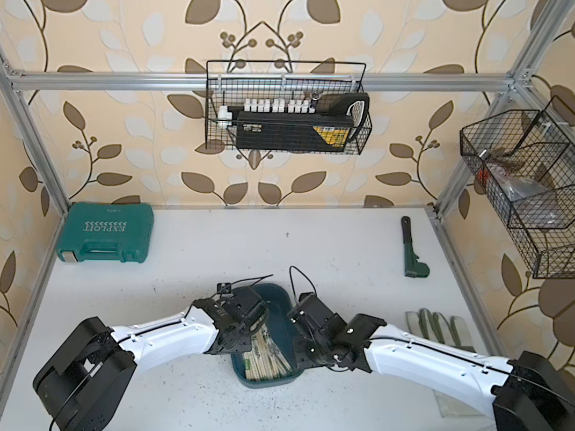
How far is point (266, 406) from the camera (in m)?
0.855
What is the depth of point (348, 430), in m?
0.844
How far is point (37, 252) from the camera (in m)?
1.066
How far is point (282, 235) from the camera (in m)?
1.166
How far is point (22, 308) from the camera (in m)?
1.061
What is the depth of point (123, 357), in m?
0.476
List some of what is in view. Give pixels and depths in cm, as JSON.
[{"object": "green plastic tool case", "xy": [118, 231], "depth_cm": 110.4}]
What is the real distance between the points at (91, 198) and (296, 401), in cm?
84.9
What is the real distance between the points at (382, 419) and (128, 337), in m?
0.621
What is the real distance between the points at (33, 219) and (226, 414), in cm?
71.9
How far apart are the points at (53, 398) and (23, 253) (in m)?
0.673
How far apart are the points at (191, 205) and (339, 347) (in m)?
0.763
